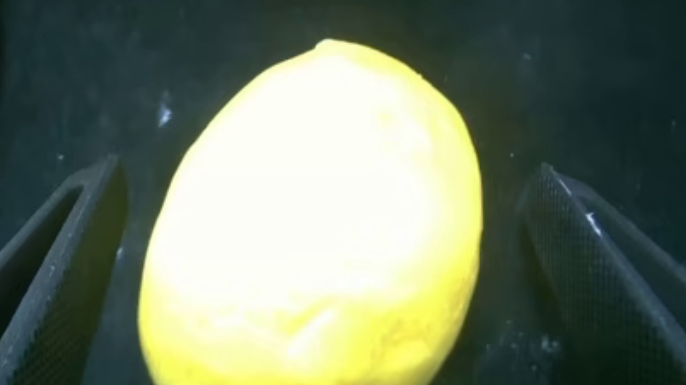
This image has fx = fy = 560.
- What's the distance to the lemon near 314,244 from the camera position in cm? Leave out the unit.
= 9
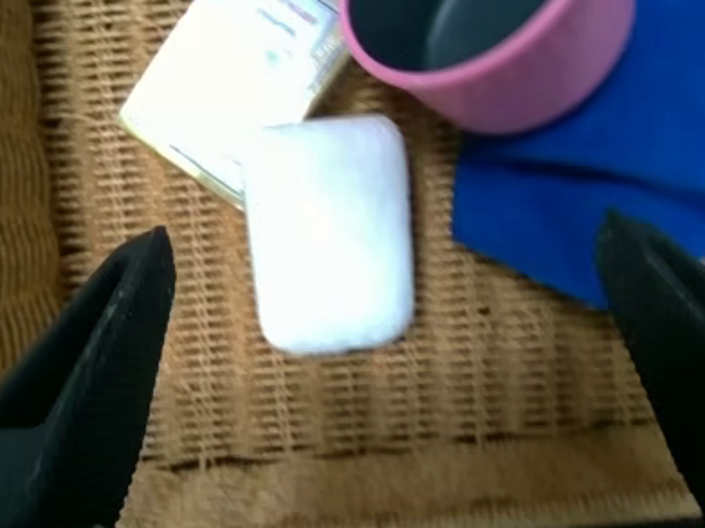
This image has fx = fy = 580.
- What's the distance to the small printed packet near 237,74 from the camera position in cm? Leave out the unit.
= 22
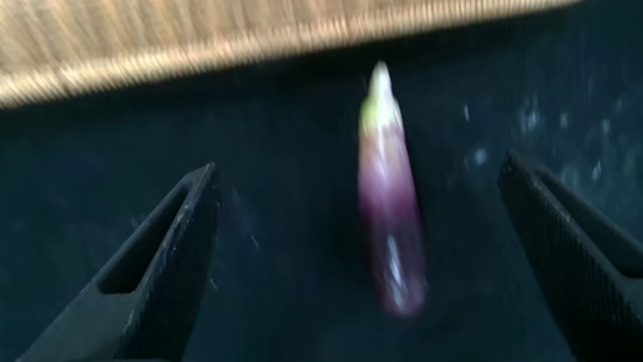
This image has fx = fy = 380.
- What's the distance to the spot at pixel 247,20 from the camera position in cm? Leave out the unit.
= 22
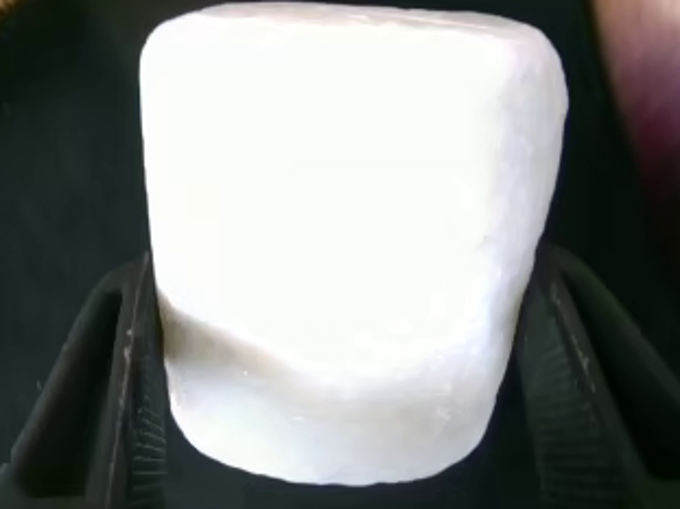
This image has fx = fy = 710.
- What's the distance to the white block near 344,232 from the camera position in cm? Leave out the unit.
= 10
